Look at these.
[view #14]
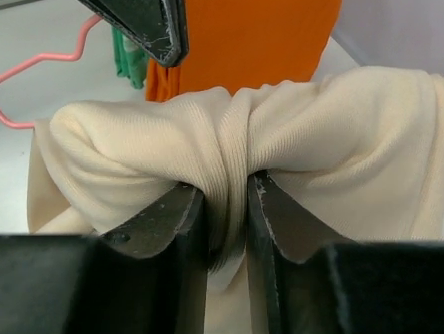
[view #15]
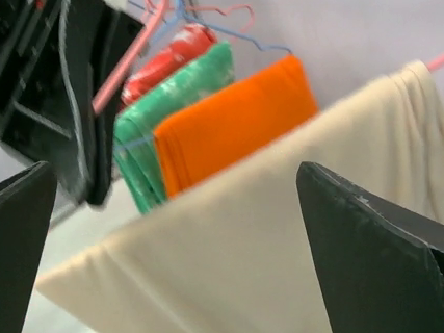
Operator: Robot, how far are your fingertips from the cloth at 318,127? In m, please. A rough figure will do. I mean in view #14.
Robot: 0.04 metres
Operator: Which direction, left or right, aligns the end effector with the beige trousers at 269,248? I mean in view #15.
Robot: right
